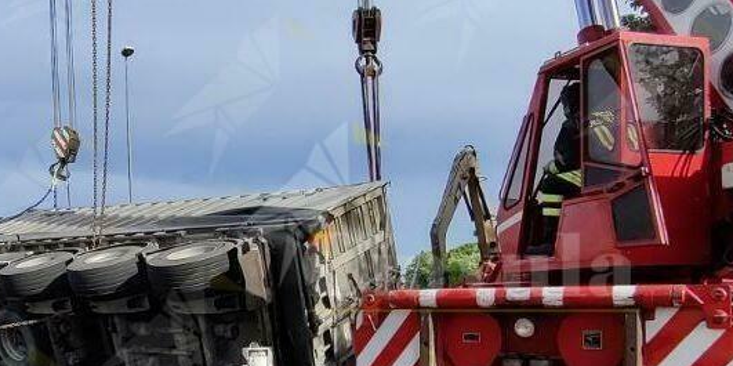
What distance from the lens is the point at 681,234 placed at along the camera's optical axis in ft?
15.6

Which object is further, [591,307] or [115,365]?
[115,365]

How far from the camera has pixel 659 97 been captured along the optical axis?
15.7 feet

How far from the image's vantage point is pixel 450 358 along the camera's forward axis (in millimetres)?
4917

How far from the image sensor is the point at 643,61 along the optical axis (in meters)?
4.79

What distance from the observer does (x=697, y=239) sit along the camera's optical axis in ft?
15.8

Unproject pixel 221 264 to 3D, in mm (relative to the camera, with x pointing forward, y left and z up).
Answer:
(7183, 1130, -642)

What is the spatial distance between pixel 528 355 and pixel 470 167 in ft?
7.37

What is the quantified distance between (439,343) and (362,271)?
348cm

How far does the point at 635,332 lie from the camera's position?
412 cm

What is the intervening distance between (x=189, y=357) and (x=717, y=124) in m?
4.90

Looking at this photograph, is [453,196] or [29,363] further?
[29,363]

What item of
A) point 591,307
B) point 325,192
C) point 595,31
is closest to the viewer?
point 591,307

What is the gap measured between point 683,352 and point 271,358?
129 inches

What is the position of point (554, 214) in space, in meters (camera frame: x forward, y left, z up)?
(5.63, -1.19, -0.20)

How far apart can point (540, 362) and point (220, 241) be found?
143 inches

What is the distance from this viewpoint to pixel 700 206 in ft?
15.8

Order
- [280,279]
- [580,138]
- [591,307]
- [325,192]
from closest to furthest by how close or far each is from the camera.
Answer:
[591,307], [580,138], [280,279], [325,192]

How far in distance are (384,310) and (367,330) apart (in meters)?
0.24

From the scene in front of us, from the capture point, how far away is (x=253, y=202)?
29.6ft

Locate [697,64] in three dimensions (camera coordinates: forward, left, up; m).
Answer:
(4.83, -1.82, 0.65)

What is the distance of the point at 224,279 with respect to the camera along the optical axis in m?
7.35
